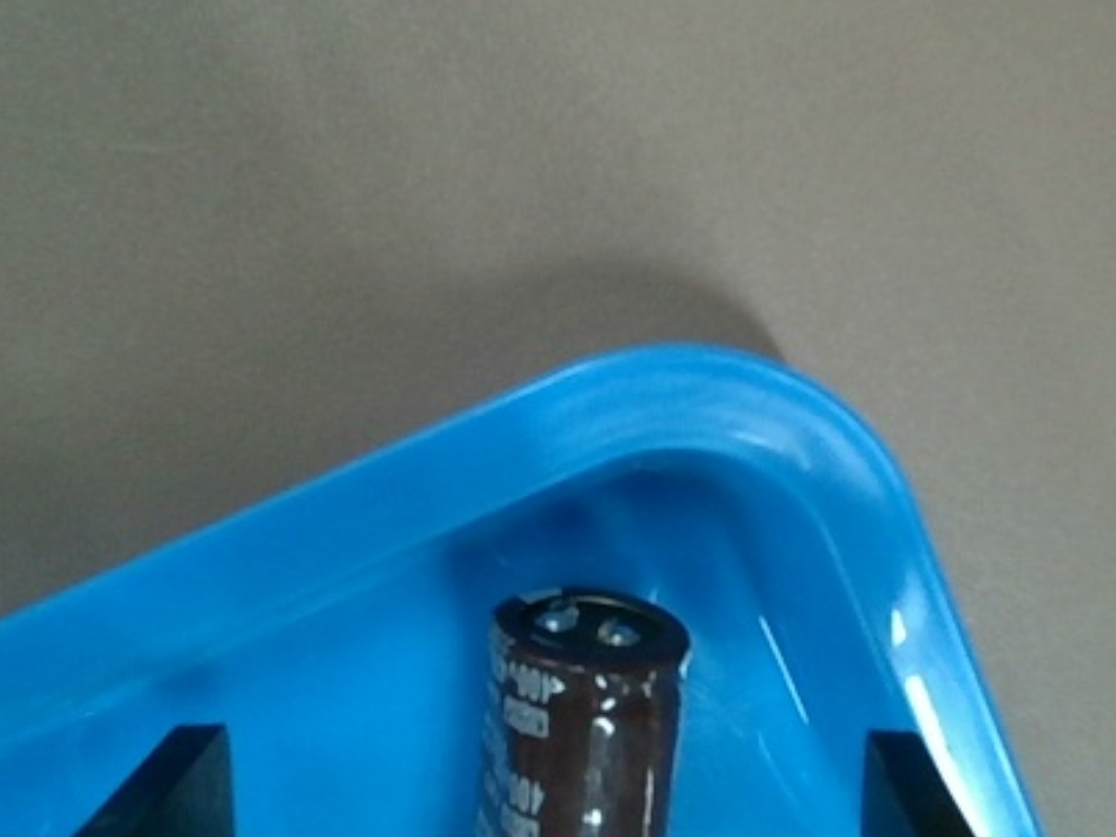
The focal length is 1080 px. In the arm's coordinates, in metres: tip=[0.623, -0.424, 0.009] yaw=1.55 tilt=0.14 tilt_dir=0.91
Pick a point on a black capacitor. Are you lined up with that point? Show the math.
Black capacitor: pixel (585, 663)
Where the gripper would land: (547, 789)
Offset right in the image ≈ 0.004 m
Offset up in the image ≈ 0.029 m
Image right, in the arm's axes = (cos(yaw), sin(yaw)) = (cos(1.55), sin(1.55)) = (0.021, 1.000)
Image up, in the arm's axes = (-sin(yaw), cos(yaw)) = (-1.000, 0.021)
Move = offset right × image right + offset up × image up = 0.004 × (0.021, 1.000) + 0.029 × (-1.000, 0.021) = (-0.029, 0.005) m
New position = tip + move = (0.623, -0.424) + (-0.029, 0.005) = (0.594, -0.419) m
Length of the move = √((-0.029)² + 0.005²) = 0.029 m
Lined up (within 0.02 m)? 0.029 ≥ 0.02, so no
